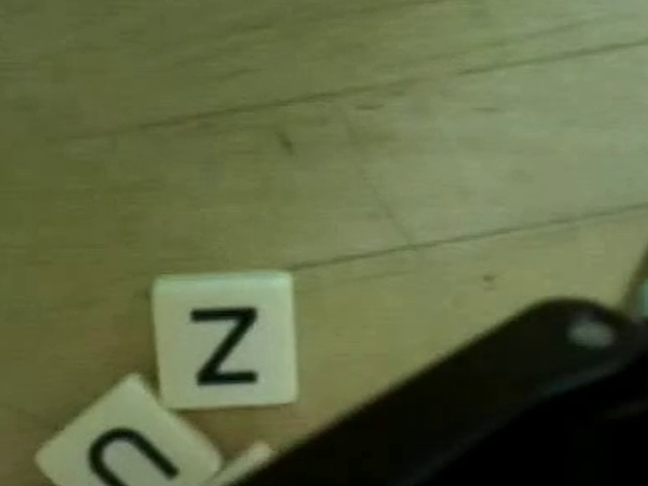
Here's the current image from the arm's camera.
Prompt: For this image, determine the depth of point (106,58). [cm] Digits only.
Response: 16.9

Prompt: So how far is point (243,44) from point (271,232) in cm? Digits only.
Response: 2.7

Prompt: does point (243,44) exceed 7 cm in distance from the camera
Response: yep

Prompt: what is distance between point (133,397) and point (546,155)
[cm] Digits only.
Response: 6.6

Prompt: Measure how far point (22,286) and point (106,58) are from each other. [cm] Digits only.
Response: 3.4

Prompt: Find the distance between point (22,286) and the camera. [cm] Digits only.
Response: 18.0

